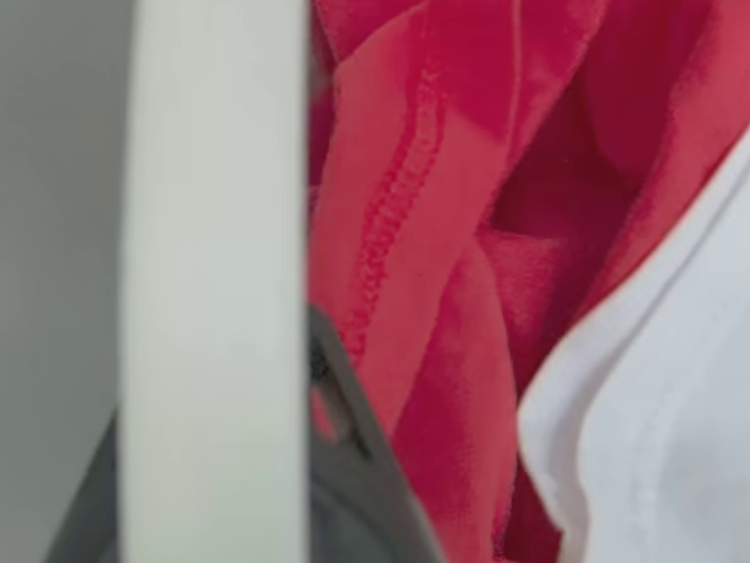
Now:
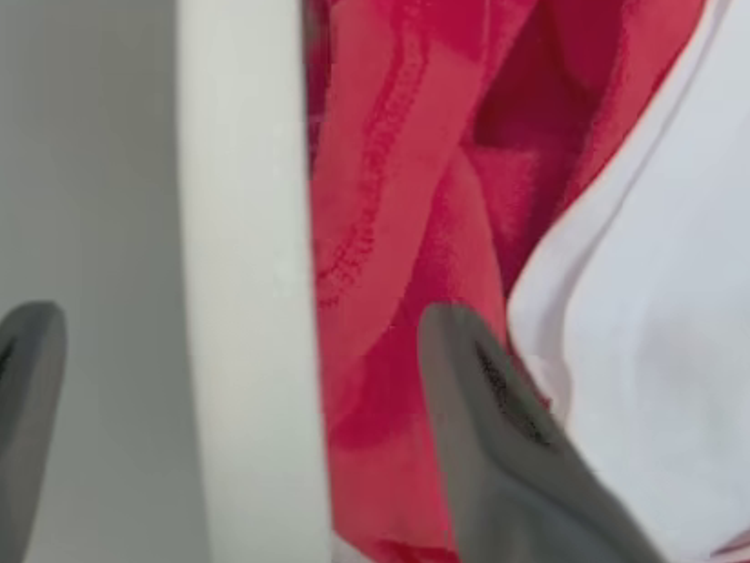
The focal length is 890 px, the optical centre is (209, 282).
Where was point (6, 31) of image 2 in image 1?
out of view
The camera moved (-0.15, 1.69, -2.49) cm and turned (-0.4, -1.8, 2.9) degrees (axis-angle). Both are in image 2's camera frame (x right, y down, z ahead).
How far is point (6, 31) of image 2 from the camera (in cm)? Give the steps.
In image 1: out of view, so can't triangulate
Estimated depth ≈ 23.4 cm
